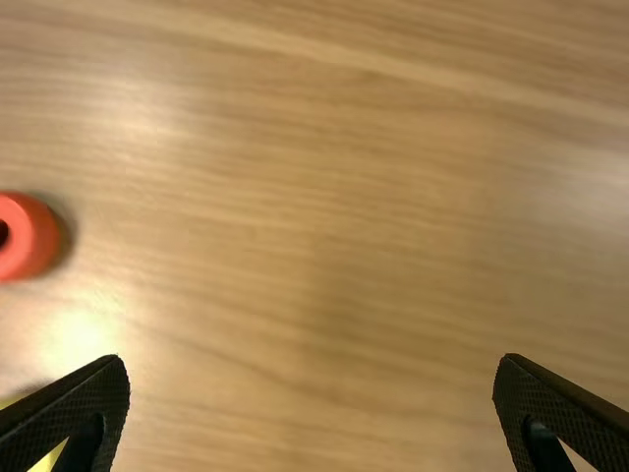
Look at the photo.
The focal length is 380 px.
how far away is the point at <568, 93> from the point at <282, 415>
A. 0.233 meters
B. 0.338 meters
A
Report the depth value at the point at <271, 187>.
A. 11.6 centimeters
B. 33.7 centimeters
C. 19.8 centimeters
C
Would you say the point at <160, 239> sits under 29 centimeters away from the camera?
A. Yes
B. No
A
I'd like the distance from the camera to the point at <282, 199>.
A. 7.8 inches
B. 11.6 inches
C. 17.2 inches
A
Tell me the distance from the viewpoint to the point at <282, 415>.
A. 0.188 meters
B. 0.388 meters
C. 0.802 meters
A
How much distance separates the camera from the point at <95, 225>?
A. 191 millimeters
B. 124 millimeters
A
